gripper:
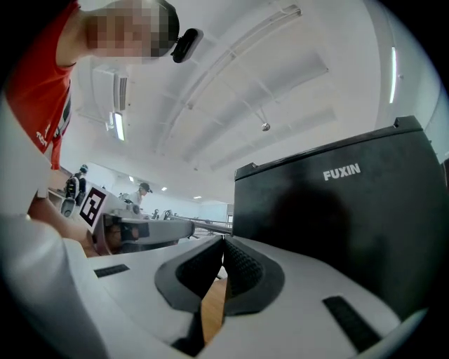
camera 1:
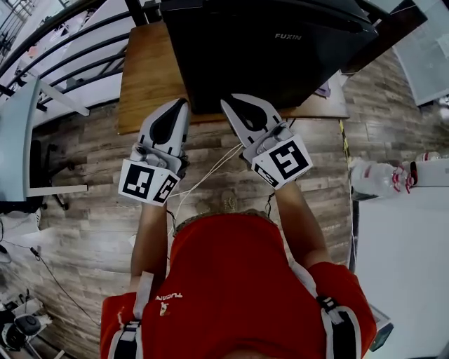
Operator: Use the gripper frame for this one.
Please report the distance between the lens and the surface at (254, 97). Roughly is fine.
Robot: approximately 2.1 metres
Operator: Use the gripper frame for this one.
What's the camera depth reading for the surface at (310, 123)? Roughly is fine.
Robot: approximately 2.4 metres
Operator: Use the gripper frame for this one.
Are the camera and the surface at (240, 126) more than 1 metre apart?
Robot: yes
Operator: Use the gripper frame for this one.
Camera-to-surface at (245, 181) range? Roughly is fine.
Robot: approximately 0.2 metres
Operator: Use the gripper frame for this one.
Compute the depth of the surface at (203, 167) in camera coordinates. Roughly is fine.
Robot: approximately 5.6 metres
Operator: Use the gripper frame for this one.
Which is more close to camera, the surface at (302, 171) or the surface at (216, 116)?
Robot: the surface at (302, 171)
